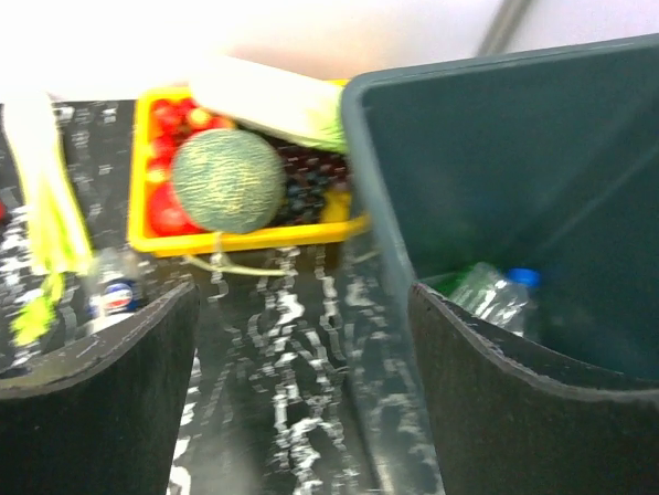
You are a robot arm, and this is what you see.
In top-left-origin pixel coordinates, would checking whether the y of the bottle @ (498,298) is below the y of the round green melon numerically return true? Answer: no
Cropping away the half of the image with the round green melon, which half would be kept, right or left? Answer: right
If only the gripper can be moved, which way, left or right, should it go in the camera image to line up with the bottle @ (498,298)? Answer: right
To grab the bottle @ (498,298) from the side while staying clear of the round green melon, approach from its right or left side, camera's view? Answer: right
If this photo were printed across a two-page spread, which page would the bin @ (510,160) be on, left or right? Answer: right
